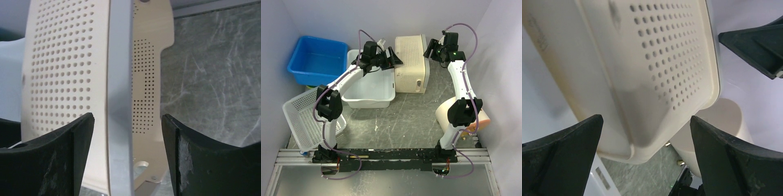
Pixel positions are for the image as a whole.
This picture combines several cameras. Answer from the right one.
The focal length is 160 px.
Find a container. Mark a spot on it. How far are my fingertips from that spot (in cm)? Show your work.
Where the fingertips would meet: pixel (653, 119), depth ≈ 14.9 cm
Container: pixel (656, 69), depth ≈ 15.7 cm
Forward = object depth - fingertip depth = 15.7 - 14.9 = 0.8 cm
Right of the fingertips ≈ 0.3 cm
Down from the fingertips ≈ -4.8 cm
Total distance = √(forward² + right² + down²) = √(0.8² + 0.3² + (-4.8)²) = 4.9 cm
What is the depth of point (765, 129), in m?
0.617
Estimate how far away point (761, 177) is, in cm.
6.1
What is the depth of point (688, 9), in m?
0.205
